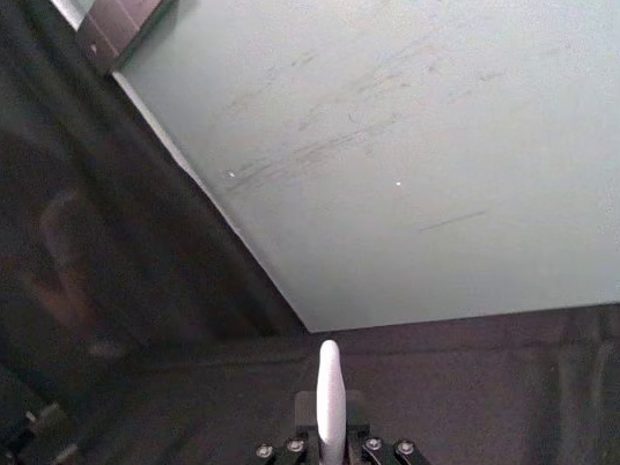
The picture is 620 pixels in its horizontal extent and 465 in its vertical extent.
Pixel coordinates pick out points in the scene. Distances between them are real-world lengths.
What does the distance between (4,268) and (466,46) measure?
853 mm

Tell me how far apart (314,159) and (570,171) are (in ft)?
1.284

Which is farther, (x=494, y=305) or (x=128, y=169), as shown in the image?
(x=128, y=169)

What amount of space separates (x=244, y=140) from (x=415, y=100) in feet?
1.115

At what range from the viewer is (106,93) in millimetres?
892

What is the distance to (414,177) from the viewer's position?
724 millimetres

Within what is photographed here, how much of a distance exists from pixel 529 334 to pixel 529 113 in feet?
1.136

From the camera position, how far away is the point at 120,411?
2.312 feet

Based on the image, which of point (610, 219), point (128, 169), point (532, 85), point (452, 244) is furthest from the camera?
point (128, 169)

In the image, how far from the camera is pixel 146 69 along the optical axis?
87.2 centimetres

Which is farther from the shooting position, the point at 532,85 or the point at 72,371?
the point at 72,371

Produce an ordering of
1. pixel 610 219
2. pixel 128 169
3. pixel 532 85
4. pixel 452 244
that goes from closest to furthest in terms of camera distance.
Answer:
pixel 532 85, pixel 610 219, pixel 452 244, pixel 128 169

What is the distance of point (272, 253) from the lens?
1007 mm

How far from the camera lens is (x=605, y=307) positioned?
1.122ft

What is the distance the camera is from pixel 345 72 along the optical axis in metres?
0.679

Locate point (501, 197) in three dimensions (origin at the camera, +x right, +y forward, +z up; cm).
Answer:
(28.1, 67.6, 5.2)

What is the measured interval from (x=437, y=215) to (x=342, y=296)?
1.029ft

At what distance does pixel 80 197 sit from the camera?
88.9 cm

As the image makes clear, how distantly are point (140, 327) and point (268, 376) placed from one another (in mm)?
521

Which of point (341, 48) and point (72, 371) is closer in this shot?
point (341, 48)

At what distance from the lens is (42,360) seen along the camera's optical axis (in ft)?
2.788

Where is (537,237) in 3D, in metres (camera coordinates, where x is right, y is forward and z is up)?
(0.339, 0.686, -0.008)

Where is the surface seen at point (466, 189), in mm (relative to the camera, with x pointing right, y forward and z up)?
(237, 694, 66)
